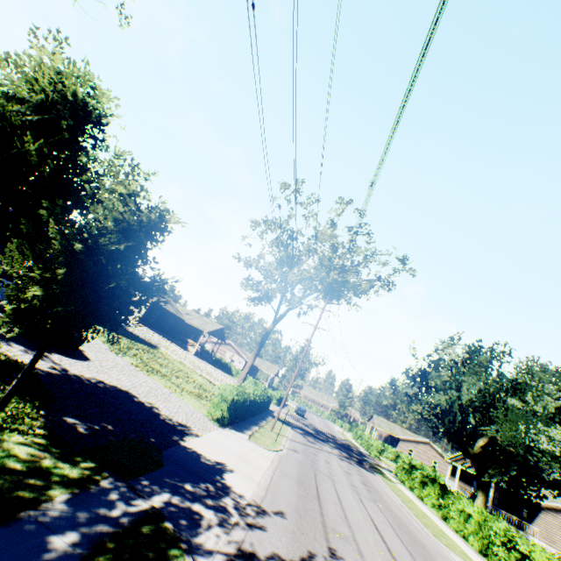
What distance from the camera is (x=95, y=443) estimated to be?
7.52 m

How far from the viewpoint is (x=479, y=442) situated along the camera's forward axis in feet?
65.7

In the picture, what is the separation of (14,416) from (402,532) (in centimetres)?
1631

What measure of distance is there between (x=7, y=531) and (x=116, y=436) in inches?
185

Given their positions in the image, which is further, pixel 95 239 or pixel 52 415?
pixel 52 415

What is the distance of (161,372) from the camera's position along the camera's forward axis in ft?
69.1

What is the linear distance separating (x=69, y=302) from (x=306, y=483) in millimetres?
13113

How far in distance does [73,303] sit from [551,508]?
48.1 meters

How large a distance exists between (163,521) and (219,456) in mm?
5692

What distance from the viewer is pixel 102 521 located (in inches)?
198

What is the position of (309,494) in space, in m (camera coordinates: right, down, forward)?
(1.26, 9.21, 12.05)

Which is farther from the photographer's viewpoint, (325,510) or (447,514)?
(447,514)

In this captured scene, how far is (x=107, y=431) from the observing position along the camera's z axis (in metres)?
8.41

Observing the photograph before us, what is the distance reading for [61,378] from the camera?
394 inches

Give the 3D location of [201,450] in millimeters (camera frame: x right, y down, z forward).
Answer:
(-3067, 6591, 10844)

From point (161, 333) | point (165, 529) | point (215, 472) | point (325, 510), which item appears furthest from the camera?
point (161, 333)

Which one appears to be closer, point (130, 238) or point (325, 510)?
point (130, 238)

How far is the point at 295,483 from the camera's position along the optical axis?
12.6m

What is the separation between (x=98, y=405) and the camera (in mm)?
9680

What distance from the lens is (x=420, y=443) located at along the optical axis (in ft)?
197

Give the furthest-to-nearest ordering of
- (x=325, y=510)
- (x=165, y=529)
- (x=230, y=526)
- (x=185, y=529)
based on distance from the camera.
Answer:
(x=325, y=510), (x=230, y=526), (x=185, y=529), (x=165, y=529)

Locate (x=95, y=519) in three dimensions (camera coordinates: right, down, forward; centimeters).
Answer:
(-331, 427, 501)

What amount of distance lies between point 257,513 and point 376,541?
585cm
